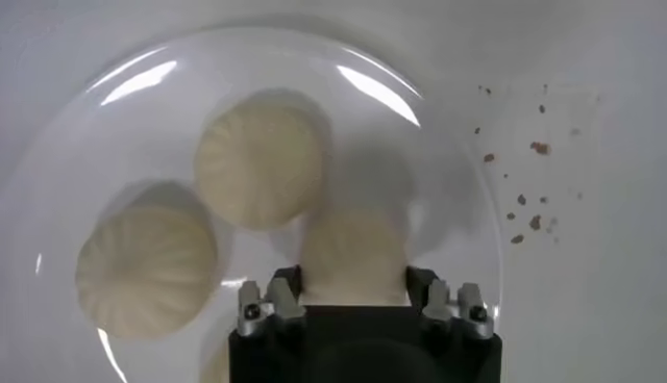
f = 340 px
how far is the plate near (104,135) from the spot at pixel (355,31) in real life
(Unit: meters) Roughly is fine.
Approx. 0.18 m.
Estimate how far the spot at pixel (516,252) lies from the spot at pixel (159,164) in the physical scene. (Unit: meters) Roughly is fine.
Approx. 0.26 m.
Please tell me the depth of the plate near (104,135) as seen from the camera. (Unit: meters) Roughly is fine.
Approx. 0.22 m.
From this vantage point, how far off is the spot at pixel (159,164), in meters? Roughly is fine.
Approx. 0.23 m.
